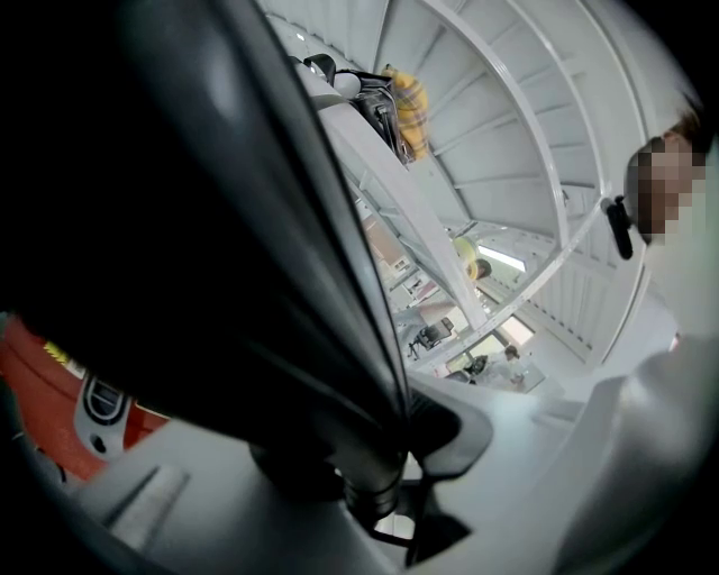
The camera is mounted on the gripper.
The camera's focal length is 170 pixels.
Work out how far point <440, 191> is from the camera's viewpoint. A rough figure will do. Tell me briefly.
Roughly 36 inches.

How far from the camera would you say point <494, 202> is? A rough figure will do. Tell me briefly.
Roughly 24 inches from the viewpoint.

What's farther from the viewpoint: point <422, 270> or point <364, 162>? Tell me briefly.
point <422, 270>

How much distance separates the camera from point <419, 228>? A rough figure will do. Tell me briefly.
12 inches or so.

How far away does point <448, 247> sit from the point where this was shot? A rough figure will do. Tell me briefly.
13 inches.

